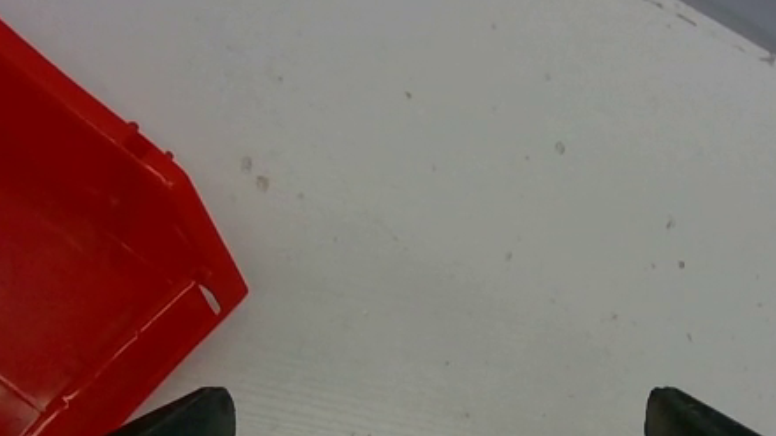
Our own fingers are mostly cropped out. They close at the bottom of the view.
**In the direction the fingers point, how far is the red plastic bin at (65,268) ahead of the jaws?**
0.120 m

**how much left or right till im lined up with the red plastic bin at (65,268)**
left: 0.155 m

